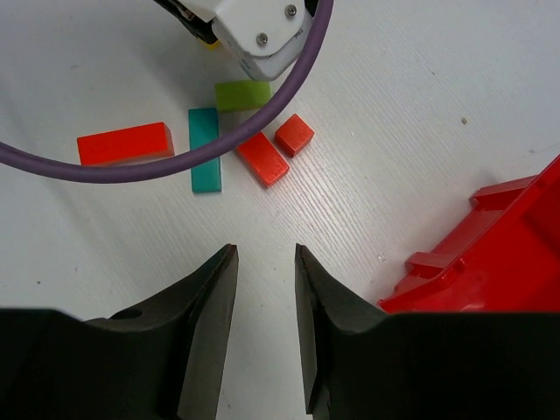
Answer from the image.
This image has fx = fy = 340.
If the red block at (144, 142) were shoved to the right across the picture, would it head toward the edge or the middle?
the middle
If you numbered the teal bar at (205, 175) and the small red cube at (294, 135) from right to left, which would get number 1: the teal bar or the small red cube at (294, 135)?
the small red cube
If the teal bar were packed so it is in the same image column as the small red cube at (294, 135), would that mean pushing it left?
no
